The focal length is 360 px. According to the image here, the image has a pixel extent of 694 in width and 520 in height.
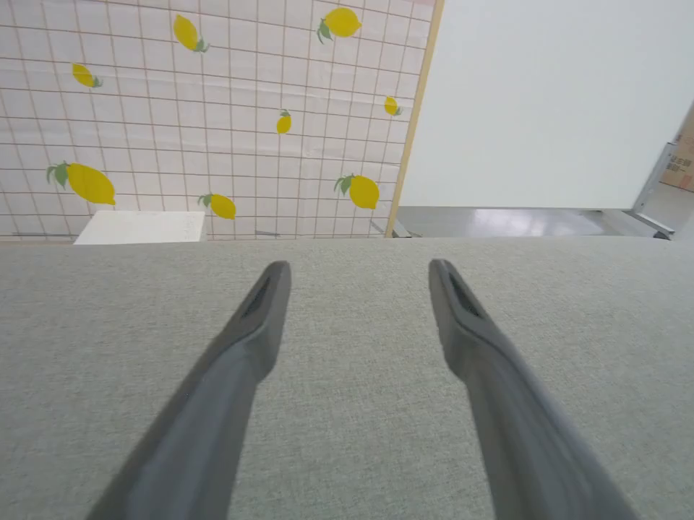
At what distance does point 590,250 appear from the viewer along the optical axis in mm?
435

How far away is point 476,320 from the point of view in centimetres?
8.9

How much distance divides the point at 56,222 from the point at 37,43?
0.351 meters

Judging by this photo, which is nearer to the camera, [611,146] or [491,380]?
[491,380]

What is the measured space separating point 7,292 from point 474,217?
1241mm

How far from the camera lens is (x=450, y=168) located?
1113 millimetres

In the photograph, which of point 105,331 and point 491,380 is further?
point 105,331

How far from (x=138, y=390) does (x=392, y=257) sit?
0.234m

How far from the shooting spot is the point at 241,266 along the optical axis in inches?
11.96

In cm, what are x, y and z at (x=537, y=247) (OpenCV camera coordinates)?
(22.5, -1.5, 41.9)

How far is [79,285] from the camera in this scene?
0.255 meters

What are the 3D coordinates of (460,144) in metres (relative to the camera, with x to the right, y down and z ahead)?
(0.344, -0.356, 1.071)

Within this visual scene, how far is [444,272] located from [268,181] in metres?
0.751

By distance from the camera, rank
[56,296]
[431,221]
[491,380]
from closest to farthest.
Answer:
[491,380]
[56,296]
[431,221]

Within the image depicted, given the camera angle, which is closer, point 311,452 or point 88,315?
point 311,452

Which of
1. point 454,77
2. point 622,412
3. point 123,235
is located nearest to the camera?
point 622,412

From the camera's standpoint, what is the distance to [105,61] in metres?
0.598

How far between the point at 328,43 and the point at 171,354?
0.670 metres

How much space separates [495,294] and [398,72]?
0.605m

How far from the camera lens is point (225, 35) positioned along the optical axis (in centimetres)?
62.4

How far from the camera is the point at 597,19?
95.7cm

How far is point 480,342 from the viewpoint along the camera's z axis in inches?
3.28

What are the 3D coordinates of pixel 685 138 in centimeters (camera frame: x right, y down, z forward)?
(196.6, -70.5, 196.4)
